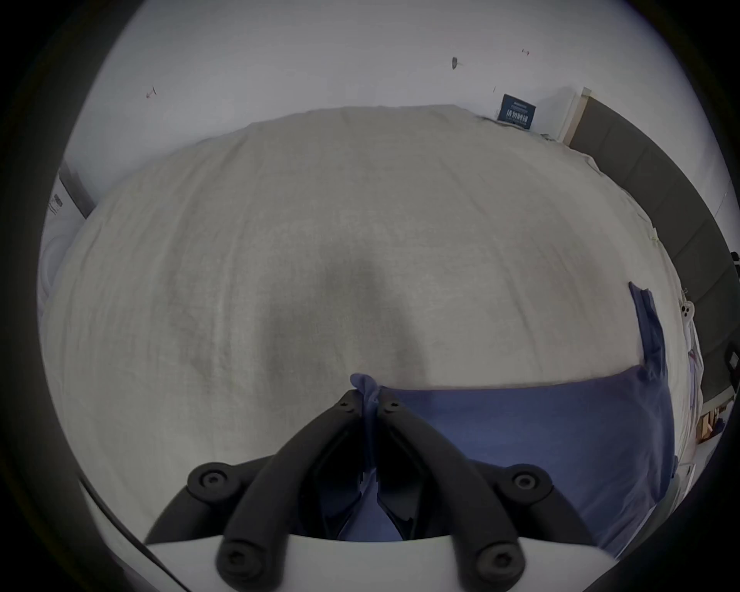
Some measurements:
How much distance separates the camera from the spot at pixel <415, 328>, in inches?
5.5 inches.
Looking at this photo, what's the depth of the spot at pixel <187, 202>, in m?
0.216 meters.
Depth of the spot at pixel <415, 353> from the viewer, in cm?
13.3 centimeters.
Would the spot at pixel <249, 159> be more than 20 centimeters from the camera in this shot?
Yep.
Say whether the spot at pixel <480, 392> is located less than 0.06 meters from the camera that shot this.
Nope.
